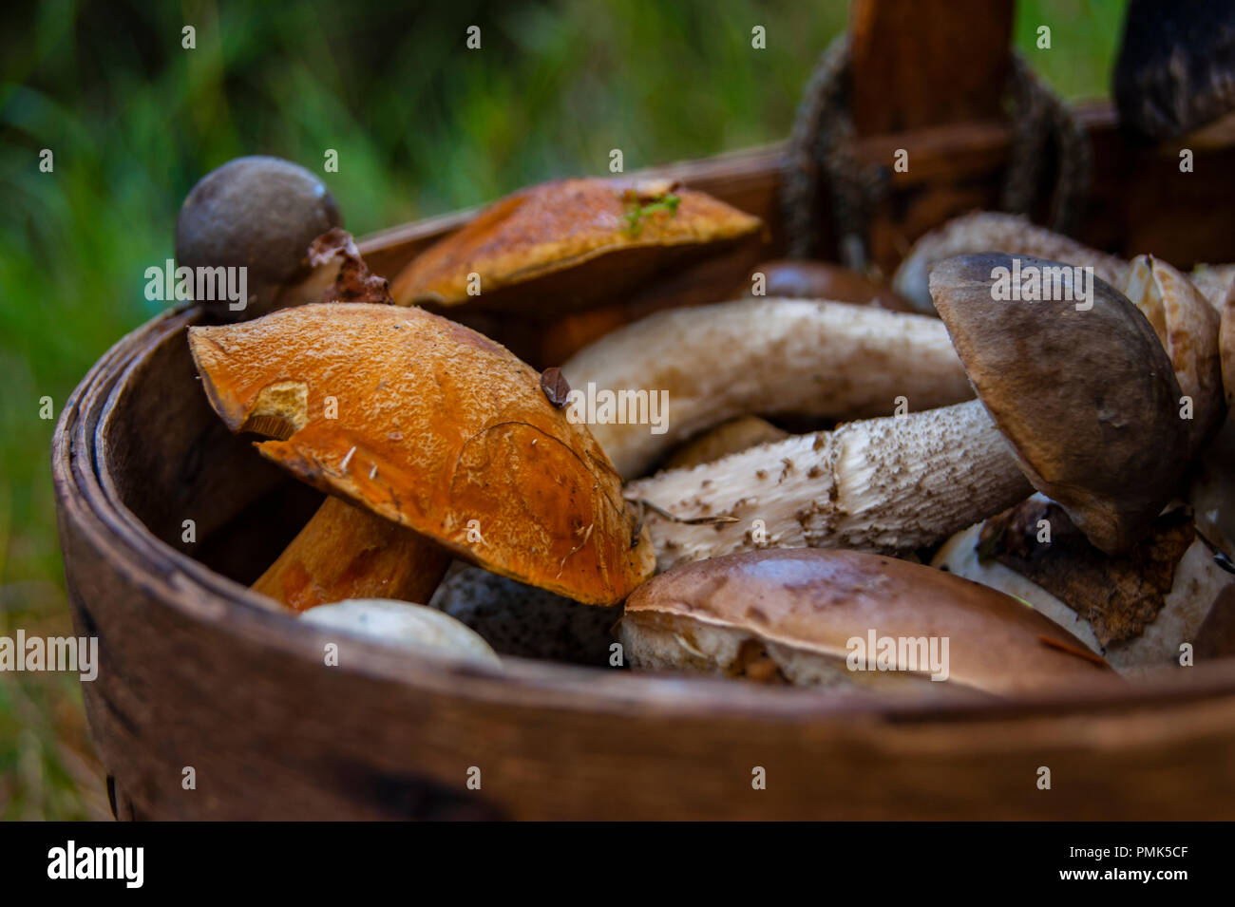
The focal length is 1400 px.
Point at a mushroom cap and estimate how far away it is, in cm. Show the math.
Position in the image: (852, 611)
Edge pixels: (637, 589), (1104, 667)
Apparent span = √((1104 - 637)² + (667 - 589)²) = 473 px
Actual span ≈ 8.8 cm
Distance = focal length × actual span / apparent span = 1400 × 8.8 / 473 = 26.0 cm
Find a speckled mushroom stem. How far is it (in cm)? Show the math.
Position in the image: (840, 489)
Edge pixels: (647, 519), (1014, 459)
Apparent span = √((1014 - 647)² + (519 - 459)²) = 372 px
Actual span ≈ 8.8 cm
Distance = focal length × actual span / apparent span = 1400 × 8.8 / 372 = 33.1 cm
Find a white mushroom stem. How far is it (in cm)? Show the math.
Position in the image: (766, 369)
Edge pixels: (569, 384), (955, 350)
Apparent span = √((955 - 569)² + (384 - 350)²) = 387 px
Actual span ≈ 10.5 cm
Distance = focal length × actual span / apparent span = 1400 × 10.5 / 387 = 38.0 cm
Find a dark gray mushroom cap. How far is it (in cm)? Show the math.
Position in the image: (1071, 394)
Edge pixels: (964, 255), (1160, 510)
Apparent span = √((1160 - 964)² + (510 - 255)²) = 322 px
Actual span ≈ 6.4 cm
Distance = focal length × actual span / apparent span = 1400 × 6.4 / 322 = 27.8 cm
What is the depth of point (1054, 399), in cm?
27.4
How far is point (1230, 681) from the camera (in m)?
0.203
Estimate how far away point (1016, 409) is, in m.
0.277
